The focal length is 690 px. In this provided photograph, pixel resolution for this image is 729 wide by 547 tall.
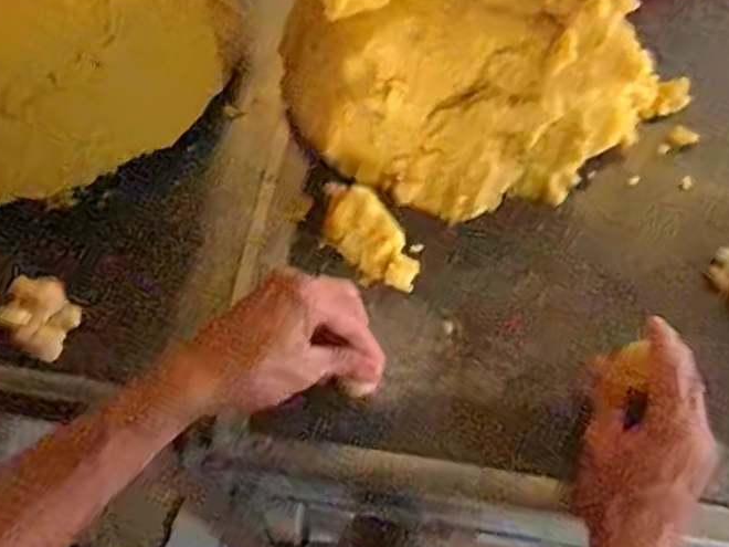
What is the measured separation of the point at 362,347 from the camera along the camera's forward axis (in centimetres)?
47.3

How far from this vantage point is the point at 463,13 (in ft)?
1.72

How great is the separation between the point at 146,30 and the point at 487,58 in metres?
0.34

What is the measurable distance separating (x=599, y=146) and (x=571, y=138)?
0.04m

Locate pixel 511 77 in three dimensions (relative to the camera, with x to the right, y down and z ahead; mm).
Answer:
(114, -152, 524)

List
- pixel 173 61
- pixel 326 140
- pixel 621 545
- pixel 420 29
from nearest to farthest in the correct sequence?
pixel 621 545, pixel 420 29, pixel 326 140, pixel 173 61

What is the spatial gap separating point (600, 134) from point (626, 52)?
8.0 centimetres

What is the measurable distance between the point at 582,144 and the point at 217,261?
324mm

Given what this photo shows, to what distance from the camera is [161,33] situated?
2.193 ft

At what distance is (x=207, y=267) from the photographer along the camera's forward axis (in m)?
0.56

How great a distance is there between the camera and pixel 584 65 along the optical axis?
520mm

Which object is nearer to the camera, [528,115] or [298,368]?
[298,368]

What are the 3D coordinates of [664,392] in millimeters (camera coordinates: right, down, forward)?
(193, 75, 448)

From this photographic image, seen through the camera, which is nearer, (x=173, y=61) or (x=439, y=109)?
(x=439, y=109)

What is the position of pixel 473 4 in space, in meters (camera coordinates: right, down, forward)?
(0.084, -0.208, 0.522)

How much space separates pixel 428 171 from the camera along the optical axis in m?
0.57

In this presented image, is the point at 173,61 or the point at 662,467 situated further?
the point at 173,61

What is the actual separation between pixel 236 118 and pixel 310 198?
11.2cm

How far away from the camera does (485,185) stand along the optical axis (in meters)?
0.58

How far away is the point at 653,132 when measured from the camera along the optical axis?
644 millimetres

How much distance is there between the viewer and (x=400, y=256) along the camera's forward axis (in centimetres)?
54.6

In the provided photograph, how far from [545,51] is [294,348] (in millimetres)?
291

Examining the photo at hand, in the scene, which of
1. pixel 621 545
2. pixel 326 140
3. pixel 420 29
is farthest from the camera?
pixel 326 140
